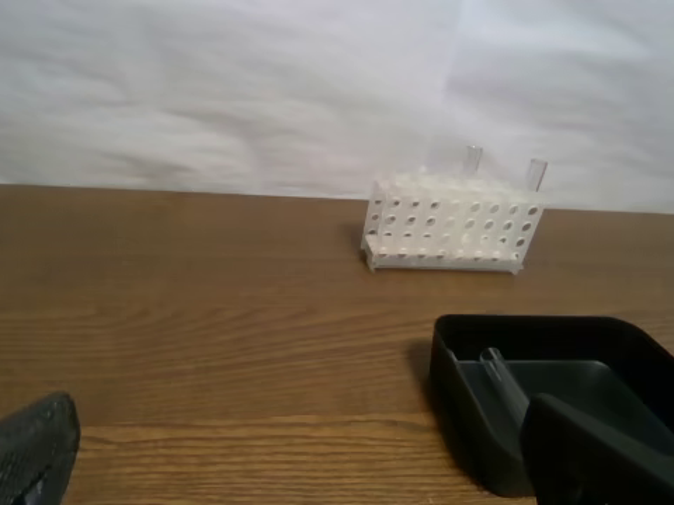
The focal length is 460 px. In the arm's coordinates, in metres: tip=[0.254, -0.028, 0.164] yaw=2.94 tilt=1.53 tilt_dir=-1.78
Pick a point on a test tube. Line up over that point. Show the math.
Test tube: at (513, 397)
Going straight down, the gripper lands: below the image
Error right in the image ≈ 0.177 m
Error up in the image ≈ 0.185 m
Image right, in the arm's axes = (cos(yaw), sin(yaw)) = (cos(2.94), sin(2.94)) = (-0.980, 0.200)
Image up, in the arm's axes = (-sin(yaw), cos(yaw)) = (-0.200, -0.980)
Move = error right · image right + error up · image up = 0.177 · (-0.980, 0.200) + 0.185 · (-0.200, -0.980) = (-0.210, -0.146) m
Target = tip + move = (0.254, -0.028) + (-0.210, -0.146) = (0.044, -0.174) m
Distance to move = √((-0.210)² + (-0.146)²) = 0.256 m
Lined up already (within 0.02 m)? 0.256 ≥ 0.02, so no
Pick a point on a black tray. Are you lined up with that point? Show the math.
Black tray: at (589, 359)
Going straight down, the gripper lands: below the image
Error right in the image ≈ 0.265 m
Error up in the image ≈ 0.239 m
Image right, in the arm's axes = (cos(yaw), sin(yaw)) = (cos(2.94), sin(2.94)) = (-0.980, 0.200)
Image up, in the arm's axes = (-sin(yaw), cos(yaw)) = (-0.200, -0.980)
Move = error right · image right + error up · image up = 0.265 · (-0.980, 0.200) + 0.239 · (-0.200, -0.980) = (-0.307, -0.181) m
Target = tip + move = (0.254, -0.028) + (-0.307, -0.181) = (-0.053, -0.209) m
Distance to move = √((-0.307)² + (-0.181)²) = 0.356 m
Lined up (within 0.02 m)? 0.356 ≥ 0.02, so no
